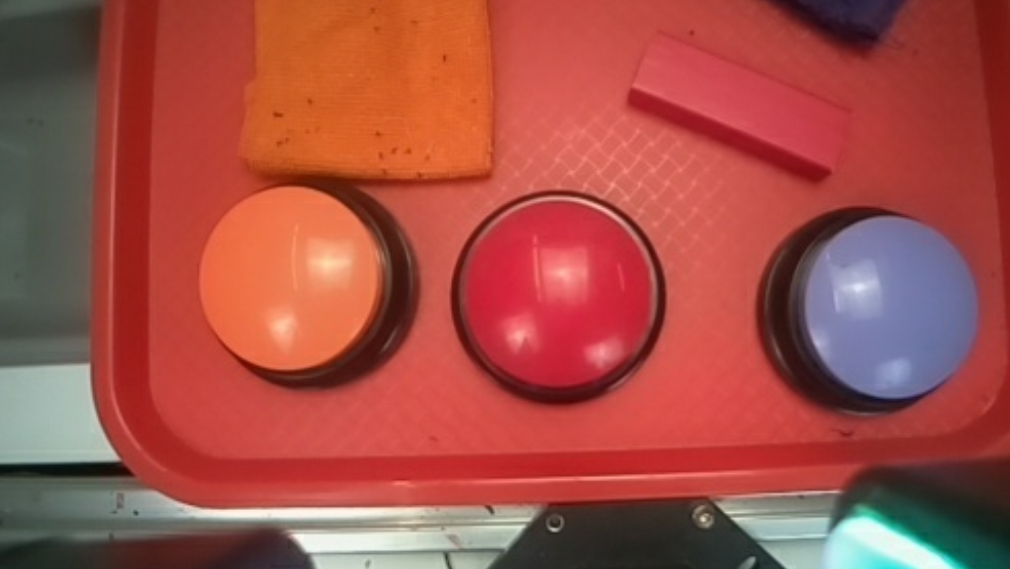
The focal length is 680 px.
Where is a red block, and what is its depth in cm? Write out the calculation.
Pixel: (690, 87)
Endpoints: (641, 67), (841, 149)
Apparent size = sqrt((841 - 641)**2 + (149 - 67)**2) = 216 px
Actual size ~ 10.3 cm
Depth = focal length * actual size / apparent size = 680 * 10.3 / 216 = 32.4 cm
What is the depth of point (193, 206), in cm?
33.3
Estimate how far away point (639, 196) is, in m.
0.332
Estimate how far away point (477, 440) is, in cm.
32.4
